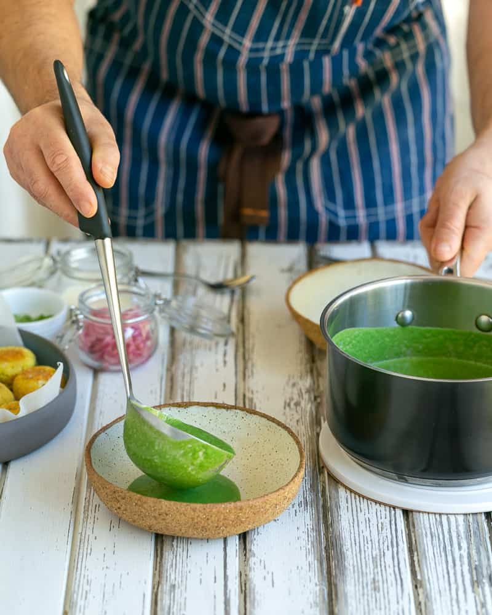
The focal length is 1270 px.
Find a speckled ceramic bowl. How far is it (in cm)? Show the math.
Pixel: (248, 470)
Endpoints: (93, 483), (303, 464)
Apparent span = √((303 − 93)² + (483 − 464)²) = 211 px
Physical span ≈ 15.8 cm
Depth = focal length × physical span ÷ apparent span = 1270 × 15.8 ÷ 211 = 95.1 cm
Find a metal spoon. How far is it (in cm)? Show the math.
Pixel: (142, 420)
Endpoints: (56, 60), (182, 488)
Apparent span = √((182 − 56)² + (488 − 60)²) = 446 px
Physical span ≈ 32.6 cm
Depth = focal length × physical span ÷ apparent span = 1270 × 32.6 ÷ 446 = 92.8 cm
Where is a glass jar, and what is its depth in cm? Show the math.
Pixel: (135, 323)
Endpoints: (58, 337), (224, 313)
Apparent span = √((224 − 58)² + (337 − 313)²) = 168 px
Physical span ≈ 14.8 cm
Depth = focal length × physical span ÷ apparent span = 1270 × 14.8 ÷ 168 = 111.9 cm
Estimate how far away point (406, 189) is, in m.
1.44
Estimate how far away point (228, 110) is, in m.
1.36
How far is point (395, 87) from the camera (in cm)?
135.5
